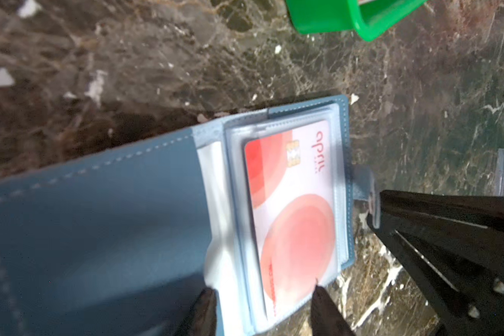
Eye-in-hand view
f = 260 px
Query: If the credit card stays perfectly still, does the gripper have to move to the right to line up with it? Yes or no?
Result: yes
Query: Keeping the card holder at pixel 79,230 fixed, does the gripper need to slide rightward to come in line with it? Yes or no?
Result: no
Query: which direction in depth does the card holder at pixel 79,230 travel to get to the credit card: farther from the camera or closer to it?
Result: farther
